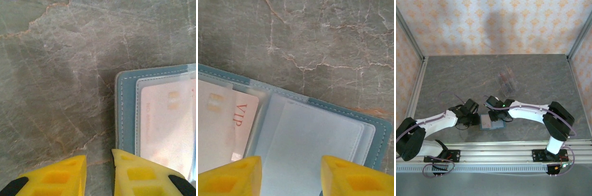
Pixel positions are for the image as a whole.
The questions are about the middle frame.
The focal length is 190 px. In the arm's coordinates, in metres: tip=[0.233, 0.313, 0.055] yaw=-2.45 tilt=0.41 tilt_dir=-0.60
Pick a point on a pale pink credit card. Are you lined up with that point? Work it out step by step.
Pale pink credit card: pixel (207, 129)
Going straight down, the gripper lands at: (296, 142)
Error right in the image ≈ -0.061 m
Error up in the image ≈ 0.009 m
Image right, in the arm's axes = (cos(yaw), sin(yaw)) = (cos(-2.45), sin(-2.45)) = (-0.770, -0.638)
Image up, in the arm's axes = (-sin(yaw), cos(yaw)) = (0.638, -0.770)
Move = error right × image right + error up × image up = -0.061 × (-0.770, -0.638) + 0.009 × (0.638, -0.770) = (0.053, 0.032) m
Goal = tip + move = (0.233, 0.313) + (0.053, 0.032) = (0.286, 0.345) m
Length of the move = √(0.053² + 0.032²) = 0.062 m
Lined up (within 0.02 m)? 0.062 ≥ 0.02, so no
